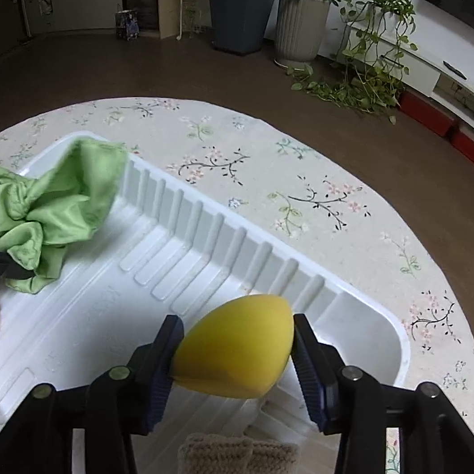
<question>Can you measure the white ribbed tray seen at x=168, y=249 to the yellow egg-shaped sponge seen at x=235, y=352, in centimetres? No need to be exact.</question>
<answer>9</answer>
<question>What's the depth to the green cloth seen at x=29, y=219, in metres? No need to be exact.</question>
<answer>0.11</answer>
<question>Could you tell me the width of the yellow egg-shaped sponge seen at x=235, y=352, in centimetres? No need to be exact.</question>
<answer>4</answer>
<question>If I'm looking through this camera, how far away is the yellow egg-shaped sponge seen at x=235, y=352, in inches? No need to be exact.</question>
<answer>3</answer>
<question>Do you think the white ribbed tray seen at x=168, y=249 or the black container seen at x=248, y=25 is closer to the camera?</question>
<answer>white ribbed tray</answer>
